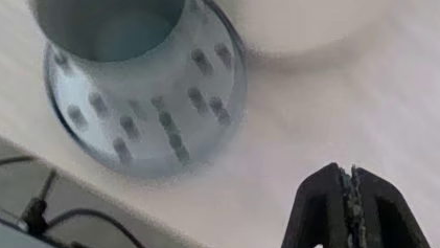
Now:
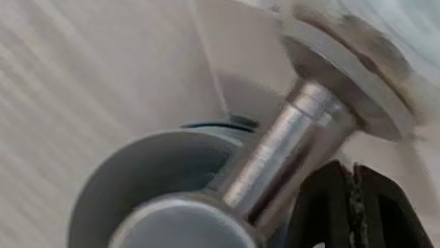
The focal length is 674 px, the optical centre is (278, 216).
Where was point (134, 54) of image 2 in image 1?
out of view
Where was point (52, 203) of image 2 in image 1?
[16, 78]
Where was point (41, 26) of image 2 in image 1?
out of view
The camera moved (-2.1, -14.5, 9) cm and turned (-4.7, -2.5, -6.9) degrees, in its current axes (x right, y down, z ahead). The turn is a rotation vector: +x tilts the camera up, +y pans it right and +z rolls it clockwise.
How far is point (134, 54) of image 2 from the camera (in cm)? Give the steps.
Match in image 1: out of view, so can't triangulate
Depth by eye ≈ 36.3 cm
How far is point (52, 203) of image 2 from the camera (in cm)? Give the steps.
Match in image 1: (16, 78)
Lens distortion: small
Corrected for the turn = (16, 78) rotated by (4.7, 2.5, 6.9) degrees = (66, -7)
Disparity in y = -7 - 203 = -210 px
Pixels from centre = -7 - 216 = -223 px
Depth = (focal length · move down - pixels from centre · move ahead) / disparity = (674 · (-14.5) - (-223) · 9) / (-210) = (-9773 - (-2007)) / (-210) = -7766 / (-210) = 37.0 cm
